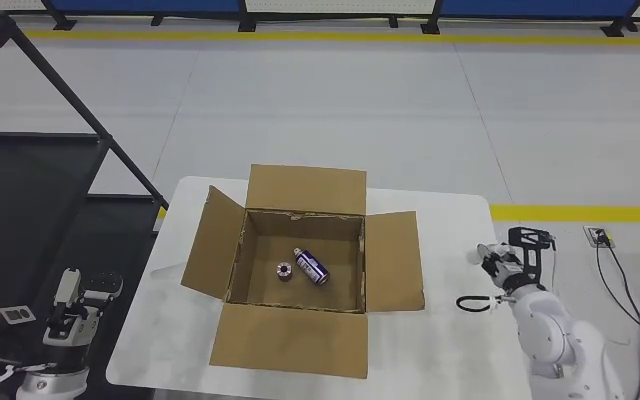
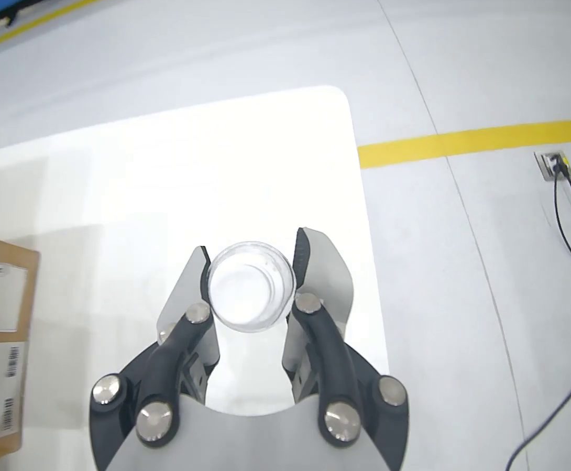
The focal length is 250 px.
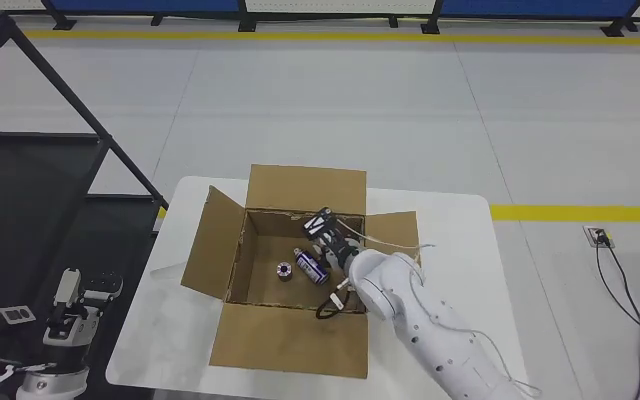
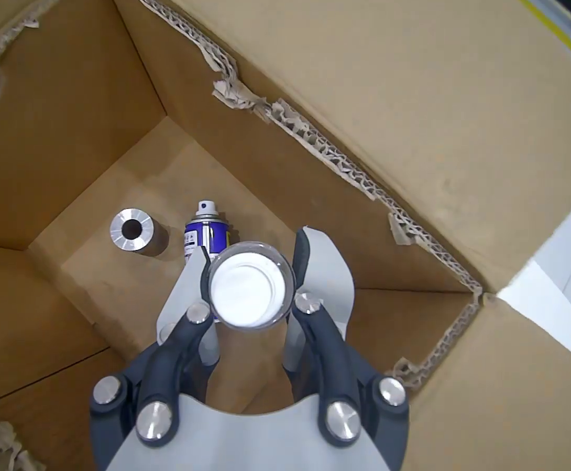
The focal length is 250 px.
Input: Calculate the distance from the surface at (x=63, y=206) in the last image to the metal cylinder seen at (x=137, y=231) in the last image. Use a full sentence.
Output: Going straight from the surface at (x=63, y=206) in the last image to the metal cylinder seen at (x=137, y=231) in the last image covers 10.3 centimetres.
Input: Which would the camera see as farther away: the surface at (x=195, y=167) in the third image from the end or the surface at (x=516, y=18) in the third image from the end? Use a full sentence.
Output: Of the surface at (x=195, y=167) in the third image from the end and the surface at (x=516, y=18) in the third image from the end, the one sitting further away is the surface at (x=516, y=18) in the third image from the end.
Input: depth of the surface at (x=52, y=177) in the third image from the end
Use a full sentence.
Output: The distance between the camera and the surface at (x=52, y=177) in the third image from the end comes out to 31.6 centimetres.
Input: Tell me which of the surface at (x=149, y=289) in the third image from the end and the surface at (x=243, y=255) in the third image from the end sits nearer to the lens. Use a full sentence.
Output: Looking at the surface at (x=149, y=289) in the third image from the end and the surface at (x=243, y=255) in the third image from the end, what sits nearer the lens is the surface at (x=243, y=255) in the third image from the end.
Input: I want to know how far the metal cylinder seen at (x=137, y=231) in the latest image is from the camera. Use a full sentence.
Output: The depth of the metal cylinder seen at (x=137, y=231) in the latest image is 22.6 centimetres.
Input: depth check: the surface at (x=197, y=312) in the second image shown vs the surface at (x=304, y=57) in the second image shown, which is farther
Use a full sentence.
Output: Measured from the camera, the farther of the surface at (x=197, y=312) in the second image shown and the surface at (x=304, y=57) in the second image shown is the surface at (x=304, y=57) in the second image shown.
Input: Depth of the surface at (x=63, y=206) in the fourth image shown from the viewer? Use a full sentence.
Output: The distance from the camera to the surface at (x=63, y=206) in the fourth image shown is 24.4 centimetres.
